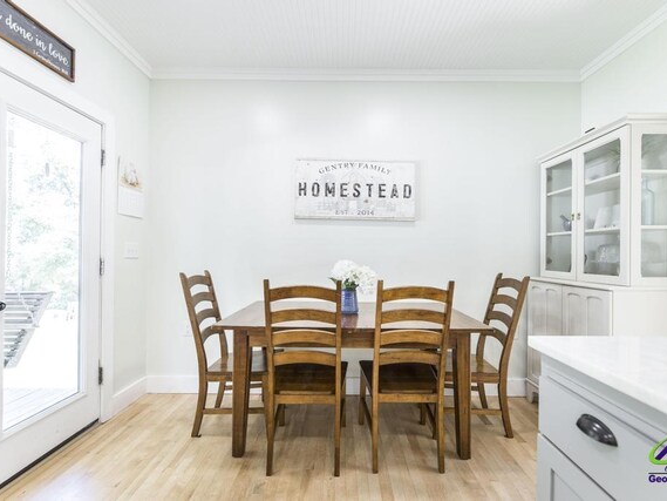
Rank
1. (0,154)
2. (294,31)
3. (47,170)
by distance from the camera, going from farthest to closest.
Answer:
1. (294,31)
2. (47,170)
3. (0,154)

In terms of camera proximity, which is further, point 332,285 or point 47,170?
point 332,285

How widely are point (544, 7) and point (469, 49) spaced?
585 millimetres

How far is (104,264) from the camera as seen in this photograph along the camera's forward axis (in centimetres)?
268

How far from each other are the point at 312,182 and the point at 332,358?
166cm

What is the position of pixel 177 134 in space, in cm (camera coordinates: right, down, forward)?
(-132, -99, 327)

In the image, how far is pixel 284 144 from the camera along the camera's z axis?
127 inches

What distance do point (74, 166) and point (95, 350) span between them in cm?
122

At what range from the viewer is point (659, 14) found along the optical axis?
2352mm

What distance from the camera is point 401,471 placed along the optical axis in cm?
204

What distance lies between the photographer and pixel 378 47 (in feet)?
9.33

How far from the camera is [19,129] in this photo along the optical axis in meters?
2.01

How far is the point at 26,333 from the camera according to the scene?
2.06 meters

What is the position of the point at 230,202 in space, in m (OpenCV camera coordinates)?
(-0.87, -0.41, 3.25)

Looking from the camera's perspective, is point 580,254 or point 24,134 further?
point 580,254

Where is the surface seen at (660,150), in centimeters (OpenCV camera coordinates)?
(193, -59, 218)

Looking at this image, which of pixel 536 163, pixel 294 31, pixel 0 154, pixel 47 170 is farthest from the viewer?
pixel 536 163

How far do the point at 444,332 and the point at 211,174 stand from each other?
91.9 inches

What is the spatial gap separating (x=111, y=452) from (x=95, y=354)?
66 centimetres

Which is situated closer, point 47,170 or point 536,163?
point 47,170

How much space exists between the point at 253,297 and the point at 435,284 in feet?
5.07

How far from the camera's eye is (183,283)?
238 centimetres

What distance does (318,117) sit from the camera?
10.6 ft
